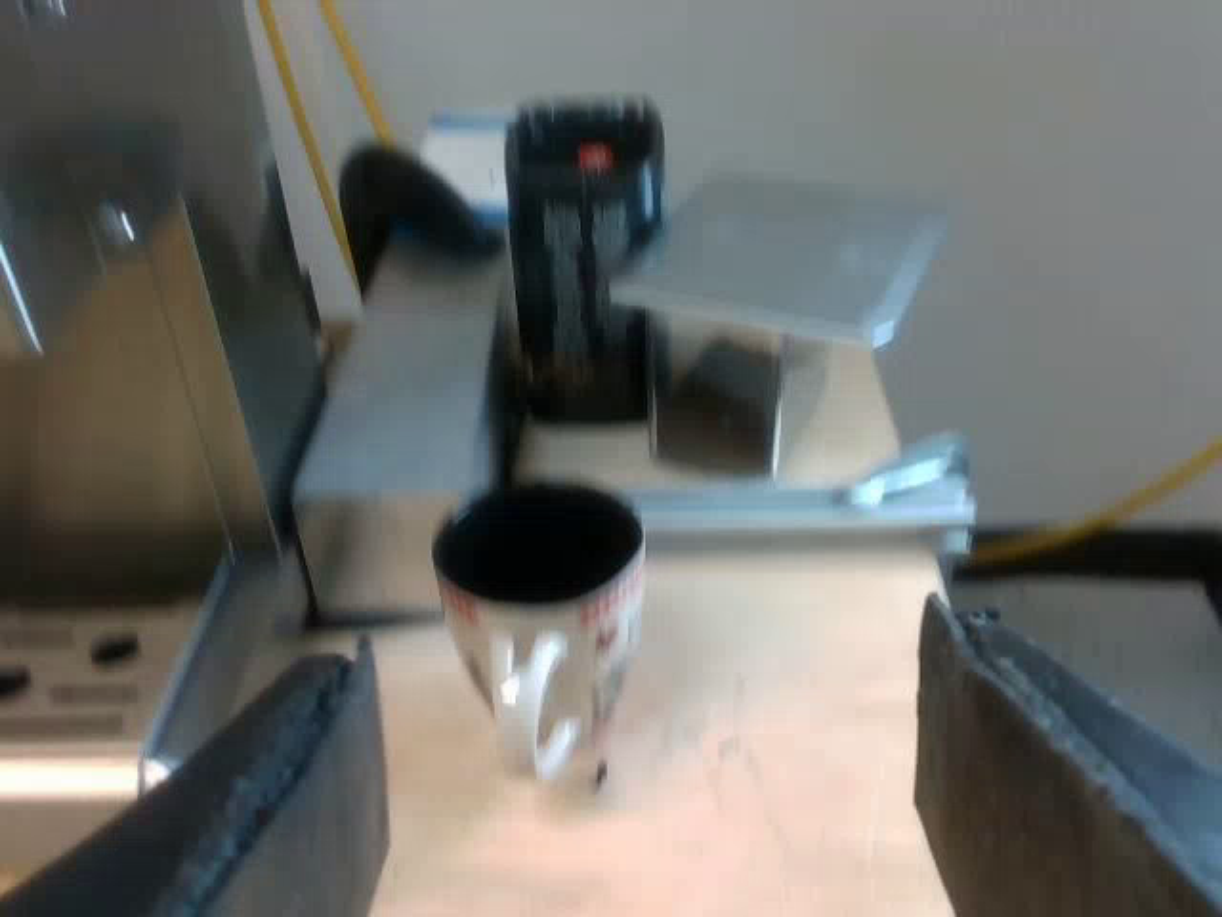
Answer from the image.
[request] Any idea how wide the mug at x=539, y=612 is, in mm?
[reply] Around 72 millimeters
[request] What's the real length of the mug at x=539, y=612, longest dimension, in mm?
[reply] Around 117 millimeters
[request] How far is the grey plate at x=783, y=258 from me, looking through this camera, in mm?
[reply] Around 587 millimeters
